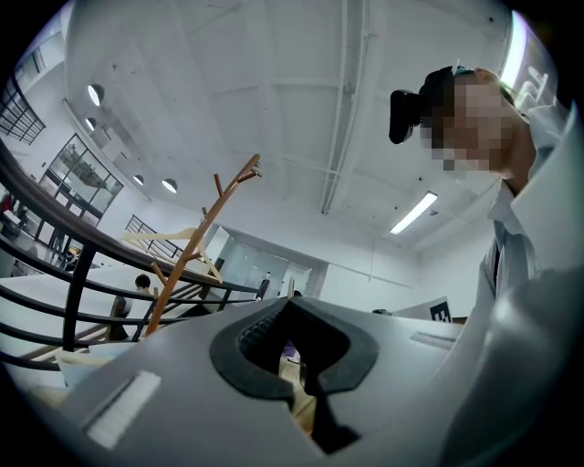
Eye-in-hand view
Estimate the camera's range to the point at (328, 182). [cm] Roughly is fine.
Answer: 276 centimeters
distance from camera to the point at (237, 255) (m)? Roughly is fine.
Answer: 4.32 meters
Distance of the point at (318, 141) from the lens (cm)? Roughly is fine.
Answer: 219 centimeters
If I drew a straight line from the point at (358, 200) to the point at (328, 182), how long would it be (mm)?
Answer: 822 millimeters
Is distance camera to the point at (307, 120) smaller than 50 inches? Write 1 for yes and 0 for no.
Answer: 0
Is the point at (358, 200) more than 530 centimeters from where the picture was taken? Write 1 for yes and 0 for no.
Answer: 0
